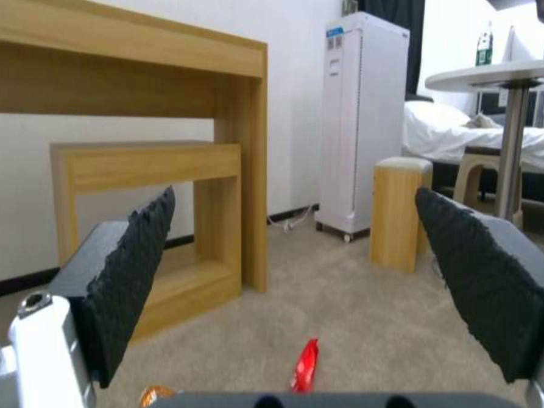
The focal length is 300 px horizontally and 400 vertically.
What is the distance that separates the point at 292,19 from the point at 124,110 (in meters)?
1.414

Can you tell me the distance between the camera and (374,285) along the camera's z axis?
1.359 meters

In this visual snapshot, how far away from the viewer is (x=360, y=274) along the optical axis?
1.461 m

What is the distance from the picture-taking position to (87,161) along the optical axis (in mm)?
824

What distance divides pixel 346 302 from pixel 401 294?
0.842 ft

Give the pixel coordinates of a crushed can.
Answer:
[152,396]

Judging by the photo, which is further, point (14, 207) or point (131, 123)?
point (131, 123)

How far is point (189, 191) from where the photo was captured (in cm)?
174.8

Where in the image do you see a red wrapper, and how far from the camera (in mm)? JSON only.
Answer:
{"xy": [304, 366], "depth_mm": 852}

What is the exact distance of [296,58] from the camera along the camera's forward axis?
219.0 centimetres

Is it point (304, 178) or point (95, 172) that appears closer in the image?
point (95, 172)

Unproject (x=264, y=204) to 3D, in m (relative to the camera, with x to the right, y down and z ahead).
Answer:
(-0.034, 0.003, 1.229)

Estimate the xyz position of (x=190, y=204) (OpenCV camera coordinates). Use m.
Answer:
(-0.484, 0.002, 1.767)

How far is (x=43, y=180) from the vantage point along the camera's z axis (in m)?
1.283

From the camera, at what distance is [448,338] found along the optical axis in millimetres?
1029

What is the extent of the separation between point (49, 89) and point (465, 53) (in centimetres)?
443.3

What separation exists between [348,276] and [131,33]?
1167 mm

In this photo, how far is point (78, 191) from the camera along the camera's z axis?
2.677ft

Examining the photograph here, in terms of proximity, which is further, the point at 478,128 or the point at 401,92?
the point at 478,128
